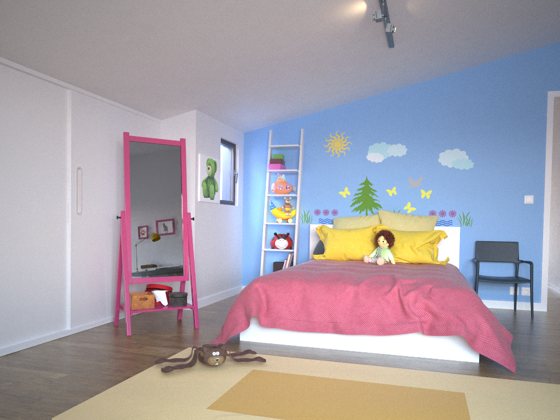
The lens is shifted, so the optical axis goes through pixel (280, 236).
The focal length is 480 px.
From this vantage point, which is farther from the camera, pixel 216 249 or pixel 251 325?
pixel 216 249

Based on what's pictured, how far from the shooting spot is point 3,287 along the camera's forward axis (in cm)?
292

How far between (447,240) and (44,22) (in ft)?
12.9

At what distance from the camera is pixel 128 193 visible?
3625 millimetres

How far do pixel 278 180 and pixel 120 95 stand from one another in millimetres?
1980

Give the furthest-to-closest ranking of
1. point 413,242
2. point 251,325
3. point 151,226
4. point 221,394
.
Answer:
point 413,242 > point 151,226 > point 251,325 > point 221,394

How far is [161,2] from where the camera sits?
8.53 feet

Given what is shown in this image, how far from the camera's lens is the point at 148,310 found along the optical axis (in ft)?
11.6

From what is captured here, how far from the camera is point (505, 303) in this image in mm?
4817

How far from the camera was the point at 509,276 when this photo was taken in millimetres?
4810

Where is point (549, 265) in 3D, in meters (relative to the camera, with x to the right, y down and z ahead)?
(4.90, 0.53, 8.82)

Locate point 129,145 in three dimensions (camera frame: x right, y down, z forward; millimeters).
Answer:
(-1136, -688, 3663)

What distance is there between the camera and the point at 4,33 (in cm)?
259

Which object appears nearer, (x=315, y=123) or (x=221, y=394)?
(x=221, y=394)

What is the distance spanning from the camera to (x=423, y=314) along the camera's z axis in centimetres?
295

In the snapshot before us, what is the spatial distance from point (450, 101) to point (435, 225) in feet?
4.21

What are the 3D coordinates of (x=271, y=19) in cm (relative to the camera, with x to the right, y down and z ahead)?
(-5, -136, 304)

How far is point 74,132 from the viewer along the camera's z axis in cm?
344

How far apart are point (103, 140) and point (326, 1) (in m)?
1.96

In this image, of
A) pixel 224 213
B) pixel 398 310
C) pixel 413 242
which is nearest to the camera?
pixel 398 310

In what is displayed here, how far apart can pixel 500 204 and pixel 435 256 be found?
99 cm

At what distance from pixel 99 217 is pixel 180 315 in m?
1.03

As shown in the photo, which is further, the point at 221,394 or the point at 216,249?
the point at 216,249
